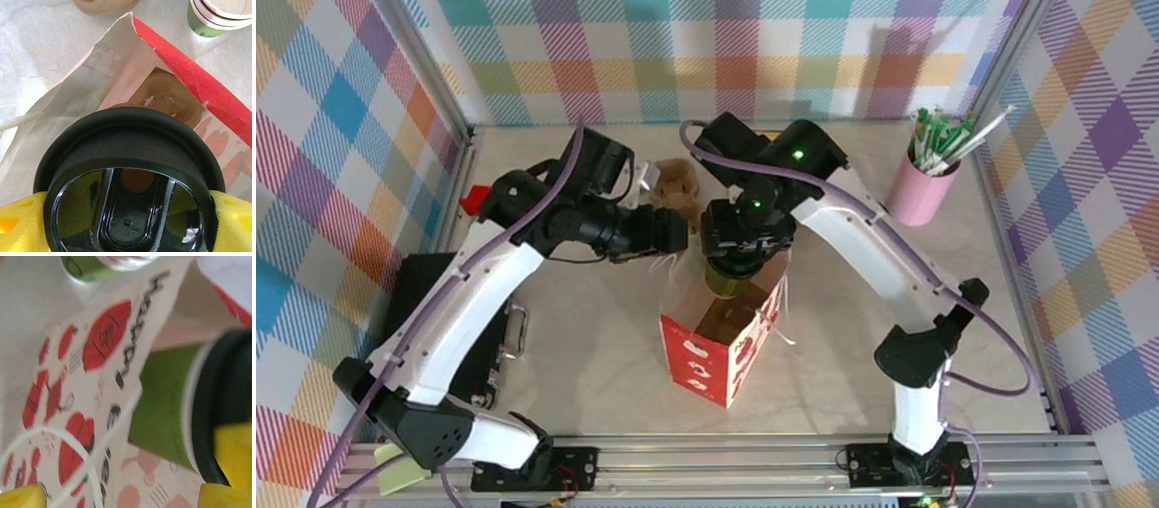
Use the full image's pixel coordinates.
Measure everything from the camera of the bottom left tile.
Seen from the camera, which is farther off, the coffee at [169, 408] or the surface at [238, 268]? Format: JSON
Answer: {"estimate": "surface at [238, 268]"}
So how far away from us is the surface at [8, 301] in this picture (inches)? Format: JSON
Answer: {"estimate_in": 13.0}
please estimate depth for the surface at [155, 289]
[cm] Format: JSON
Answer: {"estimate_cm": 15.6}
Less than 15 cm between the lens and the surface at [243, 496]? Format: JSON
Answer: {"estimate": true}
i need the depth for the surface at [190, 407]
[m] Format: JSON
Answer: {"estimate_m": 0.127}
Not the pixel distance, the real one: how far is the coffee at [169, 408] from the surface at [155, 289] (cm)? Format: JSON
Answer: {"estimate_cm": 6.7}
